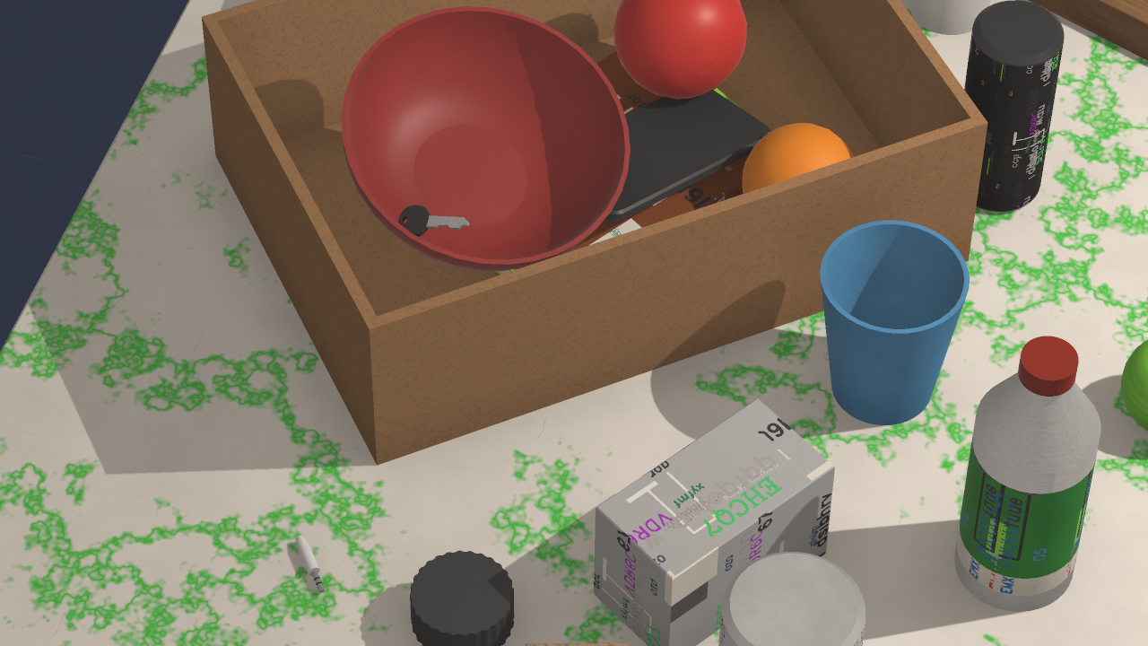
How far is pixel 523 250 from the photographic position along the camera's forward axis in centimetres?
205.1

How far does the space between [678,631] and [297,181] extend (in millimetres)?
333

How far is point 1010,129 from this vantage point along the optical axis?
82.11 inches

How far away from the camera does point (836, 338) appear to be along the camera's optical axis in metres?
1.994

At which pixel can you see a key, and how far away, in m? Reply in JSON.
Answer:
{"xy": [427, 221], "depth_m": 2.017}

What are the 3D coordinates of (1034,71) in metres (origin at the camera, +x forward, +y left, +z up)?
(2.050, -0.265, 0.145)

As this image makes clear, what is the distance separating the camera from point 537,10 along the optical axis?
2187mm

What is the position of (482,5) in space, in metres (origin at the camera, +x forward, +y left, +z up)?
(2.163, 0.056, 0.193)

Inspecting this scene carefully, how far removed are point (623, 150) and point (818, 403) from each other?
0.184m

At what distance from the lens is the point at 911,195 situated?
204.9 cm

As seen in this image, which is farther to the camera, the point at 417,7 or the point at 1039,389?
the point at 417,7

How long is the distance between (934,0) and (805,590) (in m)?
0.527

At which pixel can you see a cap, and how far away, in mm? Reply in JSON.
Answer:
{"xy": [462, 601], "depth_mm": 1928}

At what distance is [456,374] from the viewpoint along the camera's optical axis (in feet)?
6.526

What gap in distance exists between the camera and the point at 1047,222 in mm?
2141

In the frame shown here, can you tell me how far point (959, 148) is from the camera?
203.5cm

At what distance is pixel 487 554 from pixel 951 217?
1.131 ft

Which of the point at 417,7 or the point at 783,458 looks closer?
the point at 783,458

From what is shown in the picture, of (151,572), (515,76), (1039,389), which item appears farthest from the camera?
(515,76)
